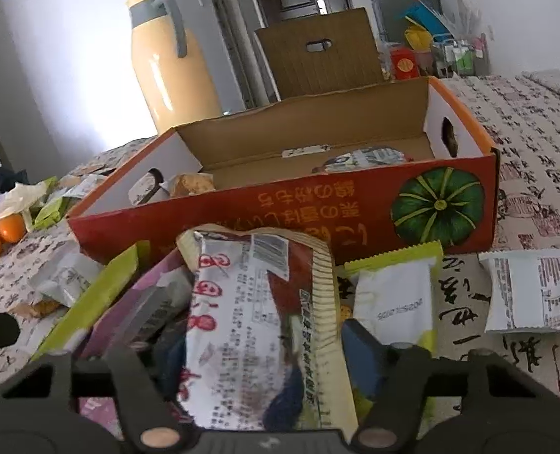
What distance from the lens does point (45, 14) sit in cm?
251.1

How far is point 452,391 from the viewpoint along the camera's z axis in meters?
0.08

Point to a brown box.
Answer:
(319, 54)

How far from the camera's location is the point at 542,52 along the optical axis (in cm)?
99.4

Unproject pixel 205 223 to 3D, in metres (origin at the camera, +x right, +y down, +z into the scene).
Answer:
(-0.050, -0.002, 0.245)

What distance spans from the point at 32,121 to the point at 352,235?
4.18m

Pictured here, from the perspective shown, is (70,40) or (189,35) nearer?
(189,35)

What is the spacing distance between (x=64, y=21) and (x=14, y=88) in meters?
1.07

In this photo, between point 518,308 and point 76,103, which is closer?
point 518,308

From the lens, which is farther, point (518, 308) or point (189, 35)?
point (189, 35)

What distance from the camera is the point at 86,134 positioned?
3.19m

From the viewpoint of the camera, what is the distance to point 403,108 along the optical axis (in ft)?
1.28

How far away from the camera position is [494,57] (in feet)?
5.10

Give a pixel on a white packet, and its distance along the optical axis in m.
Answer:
[533, 297], 0.160 m

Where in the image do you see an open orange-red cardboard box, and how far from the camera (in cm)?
[285, 207], 22.7 cm

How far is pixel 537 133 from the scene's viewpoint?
13.52 inches

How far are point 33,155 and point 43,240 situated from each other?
12.951 ft

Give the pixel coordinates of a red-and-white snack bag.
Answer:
(255, 307)

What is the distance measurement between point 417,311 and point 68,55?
3.65 m

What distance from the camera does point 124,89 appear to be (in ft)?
9.41

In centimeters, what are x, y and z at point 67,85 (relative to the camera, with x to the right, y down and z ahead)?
(-200.3, -137.9, 291.6)
